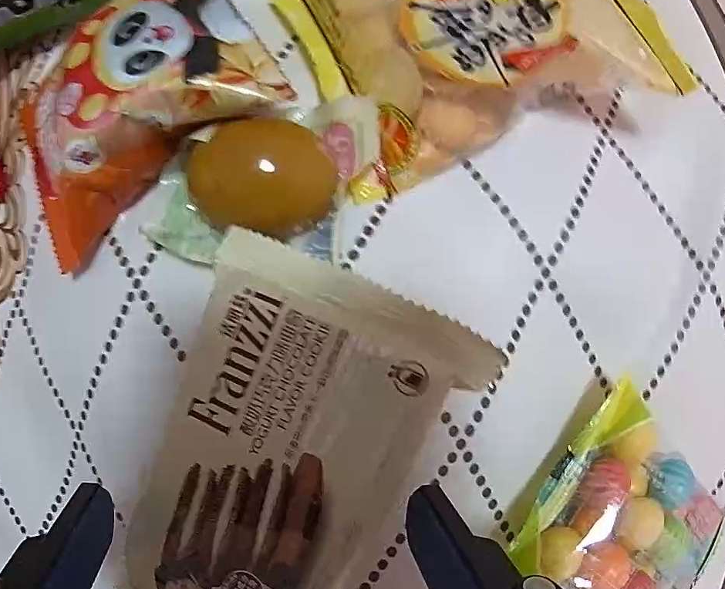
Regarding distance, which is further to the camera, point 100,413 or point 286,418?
point 100,413

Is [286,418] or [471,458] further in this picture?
[471,458]

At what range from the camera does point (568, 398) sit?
0.117 meters

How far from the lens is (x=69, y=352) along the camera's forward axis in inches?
5.23

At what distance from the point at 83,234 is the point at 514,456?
0.445ft

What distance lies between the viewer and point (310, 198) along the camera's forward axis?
0.116m

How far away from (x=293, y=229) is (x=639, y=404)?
0.104 m

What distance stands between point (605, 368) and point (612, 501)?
0.115 ft

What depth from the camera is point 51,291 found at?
0.454 feet

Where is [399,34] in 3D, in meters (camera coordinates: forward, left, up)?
(0.114, -0.013, 0.069)

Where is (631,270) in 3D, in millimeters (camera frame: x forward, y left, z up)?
(120, -77, 9)

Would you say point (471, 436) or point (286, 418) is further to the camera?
point (471, 436)

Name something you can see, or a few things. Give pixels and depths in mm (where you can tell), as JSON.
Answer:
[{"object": "round worktop", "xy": [648, 227], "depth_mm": 121}, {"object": "orange panda bag", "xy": [123, 119], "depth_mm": 103}, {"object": "yellow-brown jelly cup", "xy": [262, 169], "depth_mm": 110}, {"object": "Franzzi cookie pack", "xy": [301, 459]}]

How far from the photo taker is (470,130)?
0.408 ft

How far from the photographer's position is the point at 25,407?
135 mm

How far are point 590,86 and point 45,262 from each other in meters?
0.188

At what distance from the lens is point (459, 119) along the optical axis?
0.122 meters

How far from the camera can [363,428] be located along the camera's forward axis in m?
0.087
